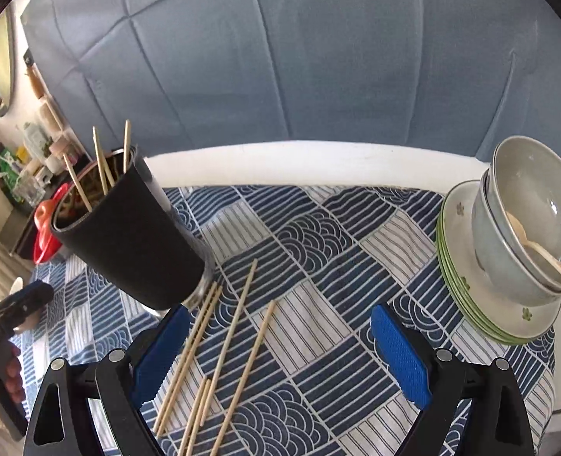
[INFO] viewer distance to the point at (199, 328): 9.1 inches.
[INFO] depth excess of the point at (268, 40) over the point at (365, 417): 4.0 inches.
[INFO] the point at (305, 80) to the point at (199, 328) straight line: 13.8 inches.
[INFO] distance from the point at (410, 199) to the point at (268, 40): 11.4 inches.
[INFO] depth reading for the point at (305, 80): 11.7 inches.
